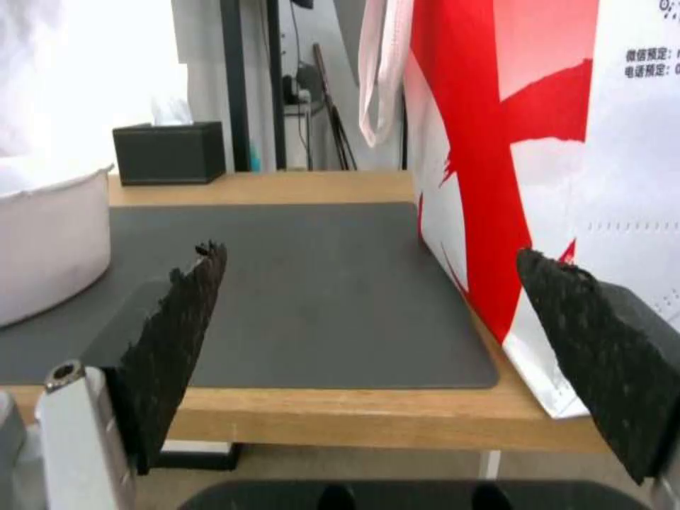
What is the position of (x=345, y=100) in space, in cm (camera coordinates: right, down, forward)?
(2.6, -99.2, 292.9)

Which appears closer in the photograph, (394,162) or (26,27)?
(26,27)

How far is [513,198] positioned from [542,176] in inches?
0.88

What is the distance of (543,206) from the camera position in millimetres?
206

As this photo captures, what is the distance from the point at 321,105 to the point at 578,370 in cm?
276.2

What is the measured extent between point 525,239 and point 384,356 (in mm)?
131

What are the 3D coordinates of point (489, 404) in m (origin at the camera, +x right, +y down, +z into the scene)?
(0.106, 0.080, 0.247)

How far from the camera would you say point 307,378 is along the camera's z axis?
0.274 m

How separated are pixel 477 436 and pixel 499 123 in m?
0.162

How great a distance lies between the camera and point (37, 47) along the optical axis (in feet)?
2.740

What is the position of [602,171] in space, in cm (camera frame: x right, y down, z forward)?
(14.5, -3.5, 19.1)

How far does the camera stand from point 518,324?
24.0 centimetres

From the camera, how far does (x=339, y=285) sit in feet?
1.276

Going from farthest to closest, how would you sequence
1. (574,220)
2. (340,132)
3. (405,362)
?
1. (340,132)
2. (405,362)
3. (574,220)

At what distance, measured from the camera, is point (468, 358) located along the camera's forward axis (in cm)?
28.6

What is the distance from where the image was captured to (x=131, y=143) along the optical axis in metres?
0.752

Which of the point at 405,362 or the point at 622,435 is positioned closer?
the point at 622,435

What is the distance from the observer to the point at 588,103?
7.27 inches

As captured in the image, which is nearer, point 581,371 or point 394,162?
point 581,371

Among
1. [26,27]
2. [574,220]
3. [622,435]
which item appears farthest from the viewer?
[26,27]

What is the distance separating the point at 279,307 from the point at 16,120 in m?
0.986

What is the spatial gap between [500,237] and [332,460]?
43.22 inches

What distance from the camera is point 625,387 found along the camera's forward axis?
0.270 ft
